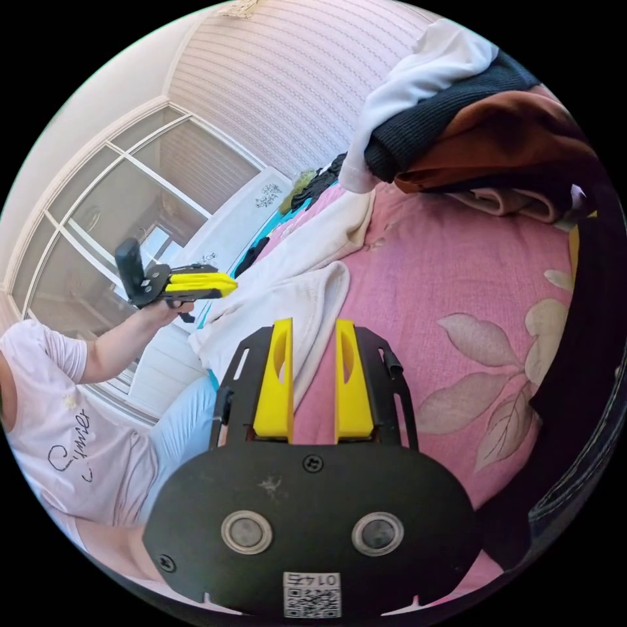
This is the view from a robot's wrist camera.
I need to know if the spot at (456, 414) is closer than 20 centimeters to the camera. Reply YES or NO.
YES
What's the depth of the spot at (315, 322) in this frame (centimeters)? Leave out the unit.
19.3
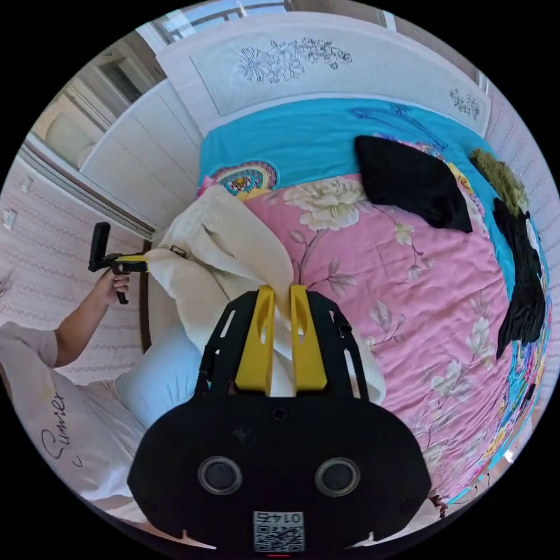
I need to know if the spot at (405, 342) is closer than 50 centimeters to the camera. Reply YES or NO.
YES
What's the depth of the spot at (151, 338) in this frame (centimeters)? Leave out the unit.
97.9
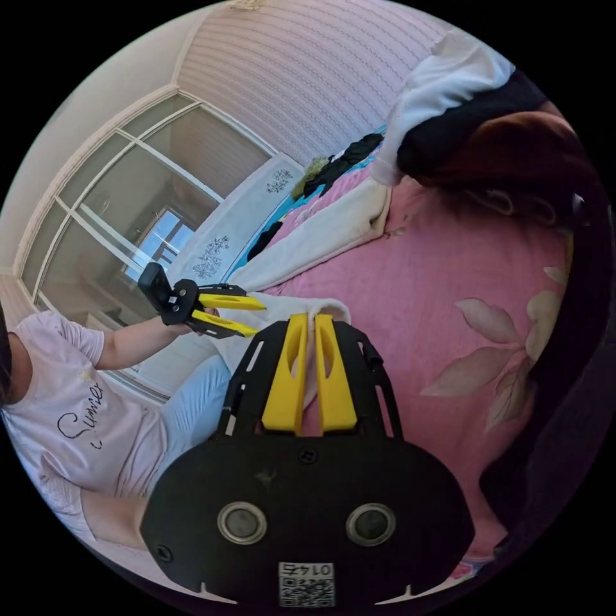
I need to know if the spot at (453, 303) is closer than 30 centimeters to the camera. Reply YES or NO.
YES
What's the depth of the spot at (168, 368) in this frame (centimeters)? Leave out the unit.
130.3
